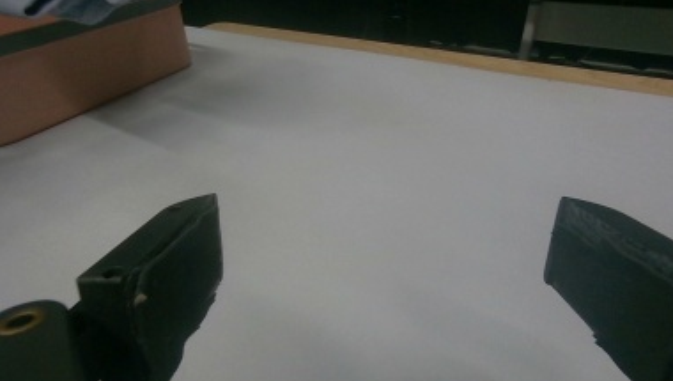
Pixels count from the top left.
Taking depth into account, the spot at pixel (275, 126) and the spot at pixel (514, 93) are 23.3 cm apart.
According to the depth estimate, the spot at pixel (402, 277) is 21.0 cm from the camera.
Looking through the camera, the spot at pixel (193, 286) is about 7.7 cm away.
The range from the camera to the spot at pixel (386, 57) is 47.2 cm.
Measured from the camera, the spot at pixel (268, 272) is 22.1 cm away.
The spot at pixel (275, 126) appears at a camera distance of 35.6 cm.
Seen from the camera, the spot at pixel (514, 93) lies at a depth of 37.2 cm.
